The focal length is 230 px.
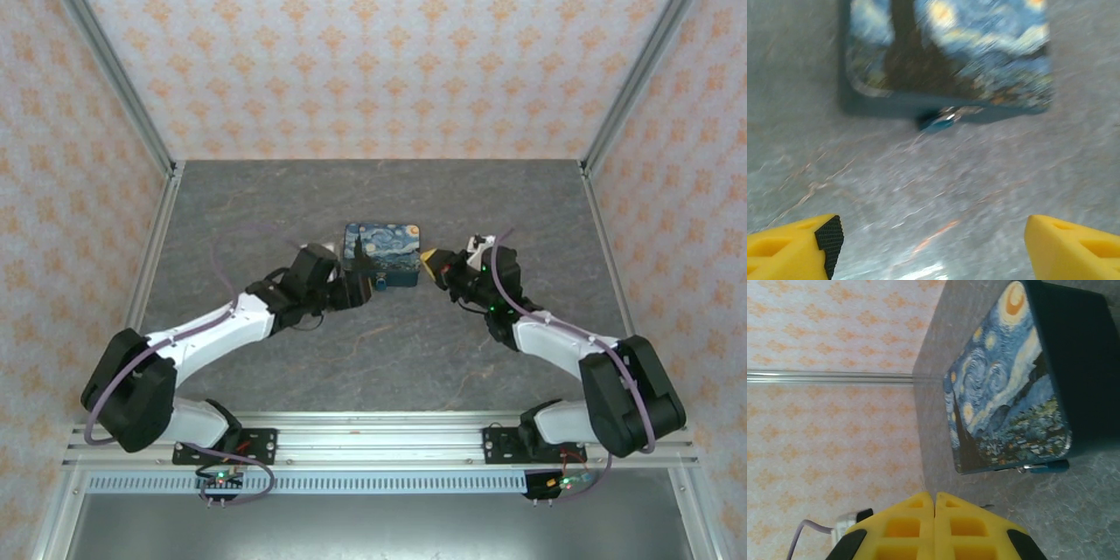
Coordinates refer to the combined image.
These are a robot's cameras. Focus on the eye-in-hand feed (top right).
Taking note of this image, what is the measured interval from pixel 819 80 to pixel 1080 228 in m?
0.193

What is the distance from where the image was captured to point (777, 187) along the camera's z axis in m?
0.162

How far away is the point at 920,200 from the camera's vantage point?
0.698ft

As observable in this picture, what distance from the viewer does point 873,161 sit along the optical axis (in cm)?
19.7

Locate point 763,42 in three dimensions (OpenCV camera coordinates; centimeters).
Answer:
(-12.4, -7.3, 16.8)

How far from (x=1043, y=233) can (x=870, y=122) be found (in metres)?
0.158

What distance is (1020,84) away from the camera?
0.184 meters

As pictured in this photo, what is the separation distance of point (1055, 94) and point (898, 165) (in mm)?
258

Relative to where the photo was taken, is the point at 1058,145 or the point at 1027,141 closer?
the point at 1027,141

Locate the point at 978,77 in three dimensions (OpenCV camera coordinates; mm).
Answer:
(34, -45, 163)

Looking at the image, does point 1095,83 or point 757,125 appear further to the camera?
point 1095,83

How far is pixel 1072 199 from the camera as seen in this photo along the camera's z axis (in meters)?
0.320

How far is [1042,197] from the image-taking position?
0.955 ft

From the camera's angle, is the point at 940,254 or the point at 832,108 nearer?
the point at 832,108

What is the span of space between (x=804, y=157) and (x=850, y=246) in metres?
0.079

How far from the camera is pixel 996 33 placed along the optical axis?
0.177m

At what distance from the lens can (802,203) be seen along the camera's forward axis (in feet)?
0.552
